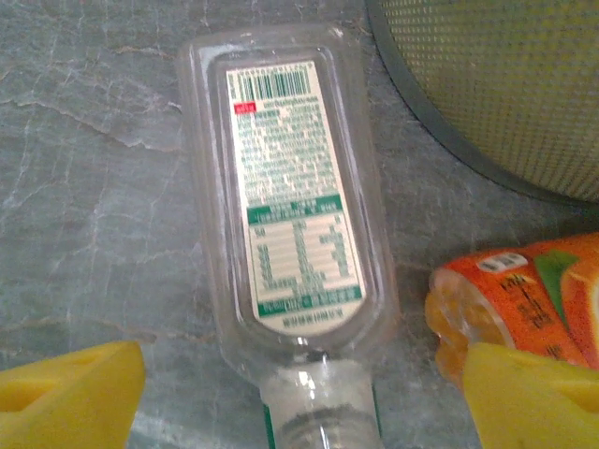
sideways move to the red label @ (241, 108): 0.02 metres to the left.
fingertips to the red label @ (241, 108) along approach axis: 0.04 metres.
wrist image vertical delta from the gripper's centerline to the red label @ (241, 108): 0.06 metres up.
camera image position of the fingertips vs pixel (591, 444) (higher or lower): Higher.
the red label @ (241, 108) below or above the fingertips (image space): Above.
